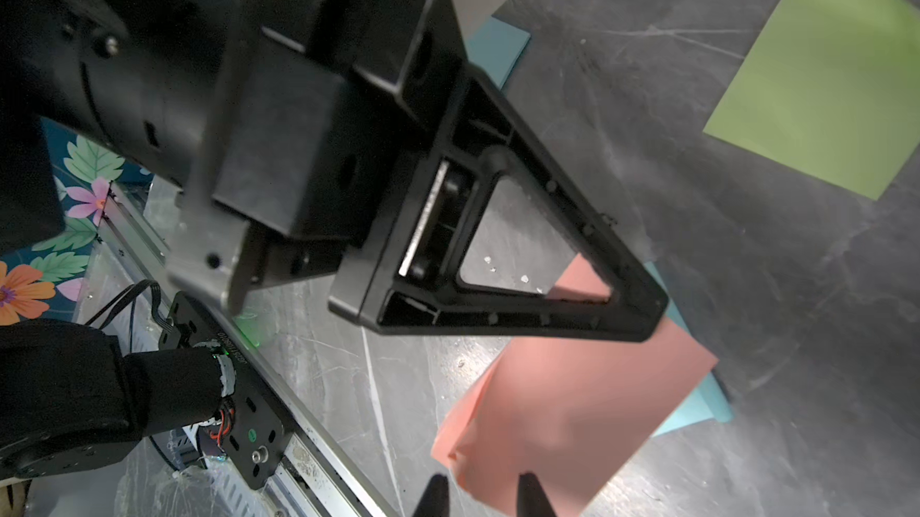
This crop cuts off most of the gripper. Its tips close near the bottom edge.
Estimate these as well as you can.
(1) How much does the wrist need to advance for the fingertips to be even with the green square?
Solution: 11.2 centimeters
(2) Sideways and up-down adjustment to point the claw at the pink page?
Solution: right 2.8 centimeters, up 1.1 centimeters
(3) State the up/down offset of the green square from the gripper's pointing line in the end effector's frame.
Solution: up 9.6 centimeters
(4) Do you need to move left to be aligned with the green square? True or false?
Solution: false
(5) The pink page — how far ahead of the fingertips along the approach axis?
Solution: 2.0 centimeters
